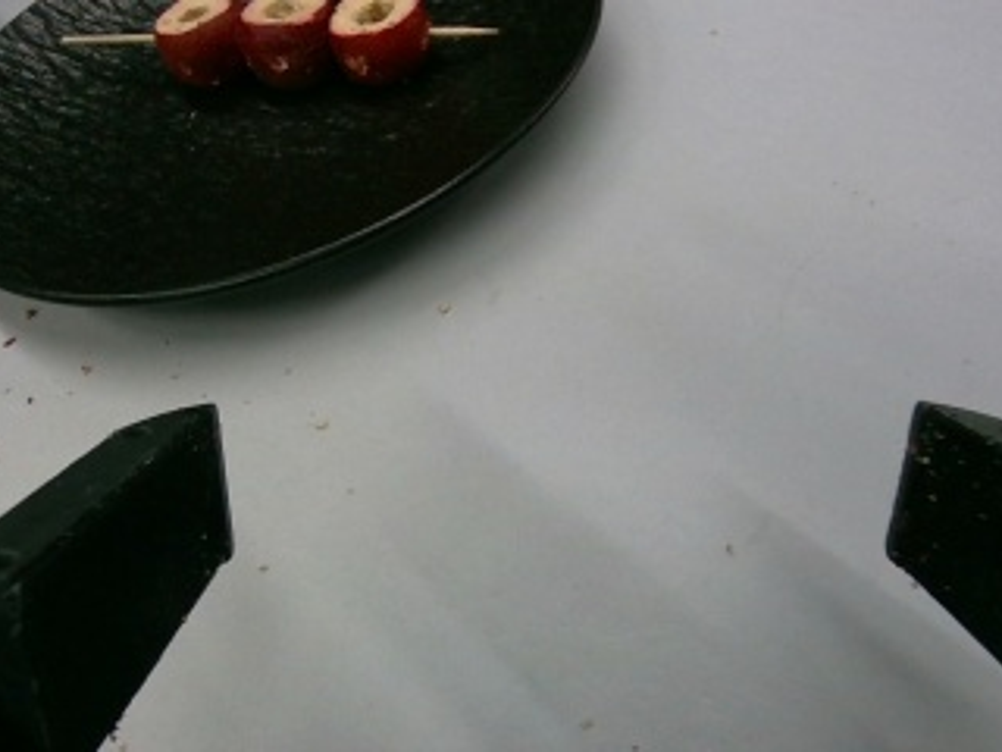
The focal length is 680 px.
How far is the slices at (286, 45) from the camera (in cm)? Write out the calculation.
Actual size: about 2.6 cm
Edges: (239, 45), (327, 45)
Size in pixels = 327 - 239 = 88 px
Distance = focal length * actual size / size in pixels = 680 * 2.6 / 88 = 20.1 cm
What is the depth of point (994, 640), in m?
0.07
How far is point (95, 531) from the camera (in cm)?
6.5
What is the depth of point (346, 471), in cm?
14.1
